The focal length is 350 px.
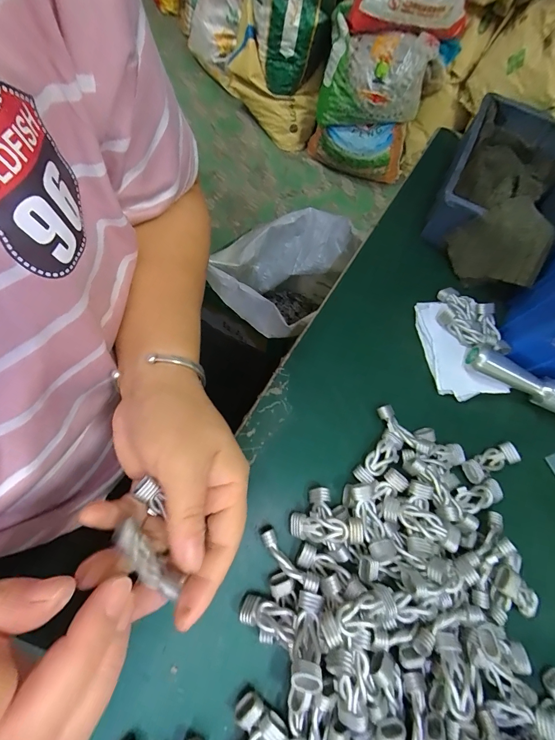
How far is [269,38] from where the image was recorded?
1.39 m

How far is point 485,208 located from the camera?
26.3cm

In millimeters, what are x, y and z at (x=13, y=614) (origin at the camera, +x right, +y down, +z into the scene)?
(-100, 92, 130)

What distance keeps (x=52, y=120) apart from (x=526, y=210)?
30.8 cm

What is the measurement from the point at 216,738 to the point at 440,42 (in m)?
1.61

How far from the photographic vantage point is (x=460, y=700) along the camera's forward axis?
18.7 centimetres

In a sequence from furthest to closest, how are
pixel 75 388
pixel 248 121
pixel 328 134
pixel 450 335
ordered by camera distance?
1. pixel 248 121
2. pixel 328 134
3. pixel 450 335
4. pixel 75 388

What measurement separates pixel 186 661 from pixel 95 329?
0.20 meters

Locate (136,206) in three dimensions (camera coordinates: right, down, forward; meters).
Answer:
(-0.092, -0.107, 0.226)

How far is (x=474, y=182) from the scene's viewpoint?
0.905 ft

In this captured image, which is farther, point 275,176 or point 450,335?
point 275,176

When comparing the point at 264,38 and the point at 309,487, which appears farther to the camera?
the point at 264,38

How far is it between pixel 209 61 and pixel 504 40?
1389 millimetres

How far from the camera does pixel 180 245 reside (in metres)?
0.25

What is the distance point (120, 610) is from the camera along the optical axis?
0.14 meters

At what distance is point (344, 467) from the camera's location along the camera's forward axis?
245 millimetres

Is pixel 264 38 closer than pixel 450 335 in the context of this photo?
No

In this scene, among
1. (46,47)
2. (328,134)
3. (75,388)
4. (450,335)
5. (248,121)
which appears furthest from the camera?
(248,121)

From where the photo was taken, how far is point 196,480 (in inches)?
6.94

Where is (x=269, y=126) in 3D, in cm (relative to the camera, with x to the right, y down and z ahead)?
(-3.4, -103.5, 146.7)

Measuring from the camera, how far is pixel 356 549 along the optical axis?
0.23 metres

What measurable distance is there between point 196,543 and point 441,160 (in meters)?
0.36

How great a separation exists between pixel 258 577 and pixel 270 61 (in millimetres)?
1811
